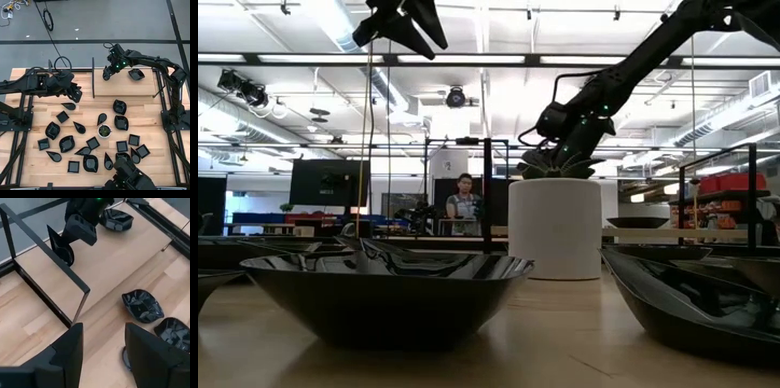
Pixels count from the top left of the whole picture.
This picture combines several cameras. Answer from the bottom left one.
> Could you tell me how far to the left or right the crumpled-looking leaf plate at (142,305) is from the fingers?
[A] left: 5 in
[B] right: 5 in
[B]
